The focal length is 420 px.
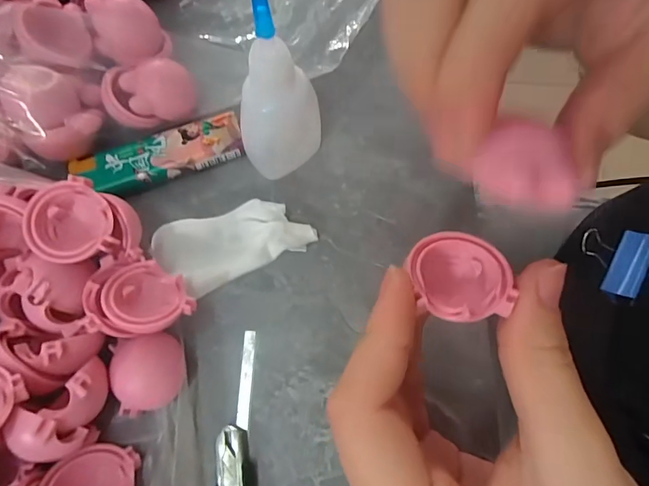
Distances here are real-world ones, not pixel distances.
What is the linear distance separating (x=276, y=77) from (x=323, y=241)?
0.073 metres

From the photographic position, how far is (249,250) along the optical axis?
0.582ft

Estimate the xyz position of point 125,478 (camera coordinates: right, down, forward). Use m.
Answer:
(-0.071, 0.084, 0.149)

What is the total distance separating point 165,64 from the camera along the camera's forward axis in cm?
19.4

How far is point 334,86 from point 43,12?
13.2 cm

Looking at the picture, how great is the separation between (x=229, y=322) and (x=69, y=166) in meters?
0.103

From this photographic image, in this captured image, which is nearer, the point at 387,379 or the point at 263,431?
the point at 387,379

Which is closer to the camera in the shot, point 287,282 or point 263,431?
point 263,431

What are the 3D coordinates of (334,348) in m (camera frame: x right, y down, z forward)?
(0.004, 0.044, 0.172)

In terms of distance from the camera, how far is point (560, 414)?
109 mm

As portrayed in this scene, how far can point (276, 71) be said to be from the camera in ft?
0.476

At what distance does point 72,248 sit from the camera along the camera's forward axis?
0.500 ft

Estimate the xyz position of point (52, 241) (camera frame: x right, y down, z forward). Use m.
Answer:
(-0.101, -0.001, 0.154)

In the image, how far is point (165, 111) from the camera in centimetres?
19.5

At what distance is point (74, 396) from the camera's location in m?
0.141

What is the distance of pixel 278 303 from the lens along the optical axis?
0.178 meters

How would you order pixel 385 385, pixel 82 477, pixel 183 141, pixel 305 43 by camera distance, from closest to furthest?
pixel 385 385 → pixel 82 477 → pixel 183 141 → pixel 305 43

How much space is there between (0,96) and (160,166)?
0.215 feet

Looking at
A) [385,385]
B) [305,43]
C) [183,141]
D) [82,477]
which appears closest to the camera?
[385,385]

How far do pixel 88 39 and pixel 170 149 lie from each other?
0.062 m

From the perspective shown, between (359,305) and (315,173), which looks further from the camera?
(315,173)

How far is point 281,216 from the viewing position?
0.592ft

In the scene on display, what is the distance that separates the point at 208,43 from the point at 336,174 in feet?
0.337
